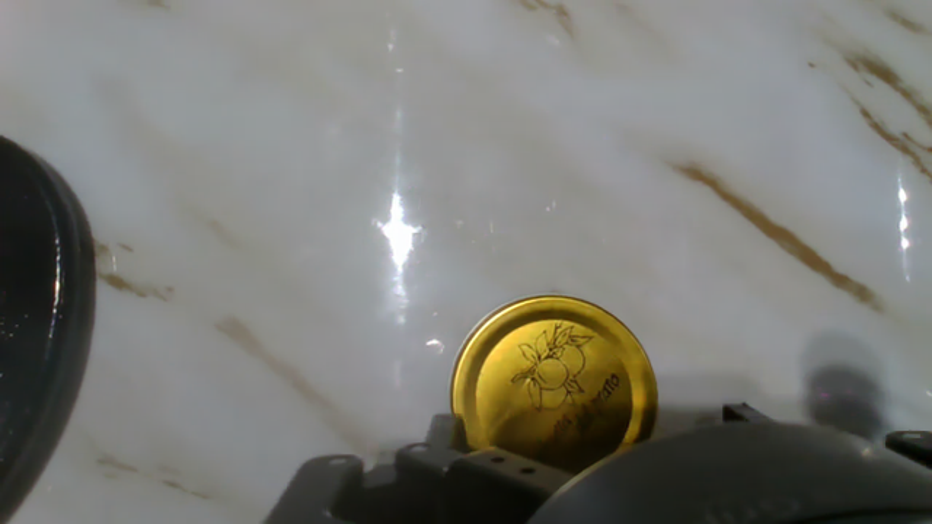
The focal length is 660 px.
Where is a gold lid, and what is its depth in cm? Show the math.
Location: (555, 383)
Endpoints: (459, 358), (655, 403)
Span in the image = sqrt((655 - 459)^2 + (403 - 358)^2) = 201 px
Physical span ≈ 6.9 cm
Depth = focal length * physical span / span in the image = 660 * 6.9 / 201 = 22.7 cm
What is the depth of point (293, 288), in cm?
24.0
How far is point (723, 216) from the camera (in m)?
0.245
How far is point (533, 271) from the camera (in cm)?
24.1
